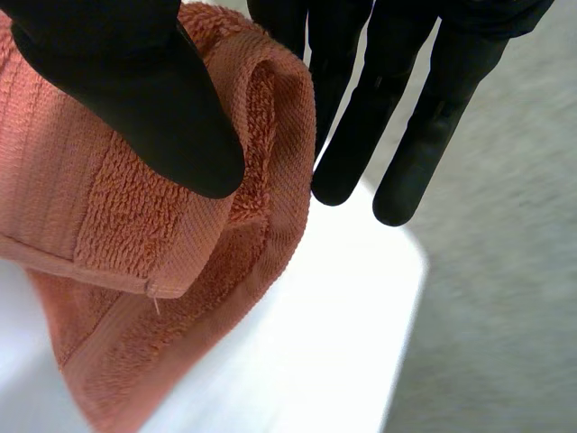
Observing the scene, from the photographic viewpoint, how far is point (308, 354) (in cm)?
41.4

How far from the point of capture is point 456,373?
2.813 ft

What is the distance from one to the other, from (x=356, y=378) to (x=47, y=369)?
0.332 metres

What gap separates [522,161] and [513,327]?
0.358 meters

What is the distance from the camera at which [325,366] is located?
0.419 m

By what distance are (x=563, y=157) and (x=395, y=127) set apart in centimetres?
27.8

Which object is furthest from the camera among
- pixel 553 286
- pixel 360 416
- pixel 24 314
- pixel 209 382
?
pixel 553 286

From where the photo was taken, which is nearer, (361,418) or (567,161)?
(361,418)

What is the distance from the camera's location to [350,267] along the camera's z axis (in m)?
0.553

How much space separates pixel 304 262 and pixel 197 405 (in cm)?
23.4

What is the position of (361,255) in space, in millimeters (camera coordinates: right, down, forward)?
(127, 70, 593)

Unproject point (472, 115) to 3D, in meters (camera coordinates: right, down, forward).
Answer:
(0.326, -0.172, 0.614)

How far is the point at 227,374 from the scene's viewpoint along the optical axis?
1.115 ft

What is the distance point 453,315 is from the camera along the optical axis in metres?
0.793

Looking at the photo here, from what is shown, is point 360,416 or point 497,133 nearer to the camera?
point 360,416

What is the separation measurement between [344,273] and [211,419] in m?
0.289

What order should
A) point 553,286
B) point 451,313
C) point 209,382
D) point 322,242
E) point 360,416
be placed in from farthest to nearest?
point 451,313 → point 553,286 → point 322,242 → point 360,416 → point 209,382

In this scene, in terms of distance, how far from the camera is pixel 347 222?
61.8 centimetres

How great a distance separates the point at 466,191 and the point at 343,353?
1.353ft

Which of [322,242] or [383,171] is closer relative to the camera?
[322,242]

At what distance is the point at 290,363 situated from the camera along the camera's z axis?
392 millimetres

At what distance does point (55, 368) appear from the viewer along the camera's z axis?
25.9cm

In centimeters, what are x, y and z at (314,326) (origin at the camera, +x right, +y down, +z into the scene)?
(3.6, 14.0, 44.1)
